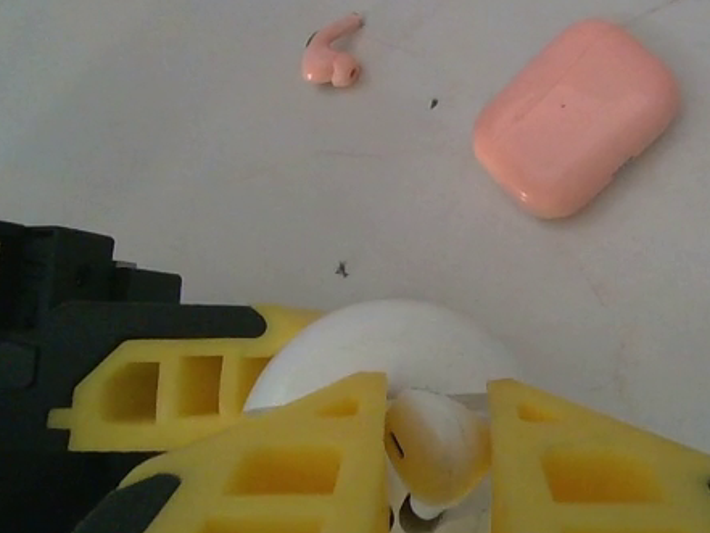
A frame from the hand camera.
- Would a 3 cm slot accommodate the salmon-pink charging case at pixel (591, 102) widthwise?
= No.
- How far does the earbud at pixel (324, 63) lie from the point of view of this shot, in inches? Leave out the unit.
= 9.4
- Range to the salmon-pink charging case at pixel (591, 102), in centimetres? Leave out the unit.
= 18.4
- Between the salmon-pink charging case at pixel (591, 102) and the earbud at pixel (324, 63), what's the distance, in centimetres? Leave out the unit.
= 10.6
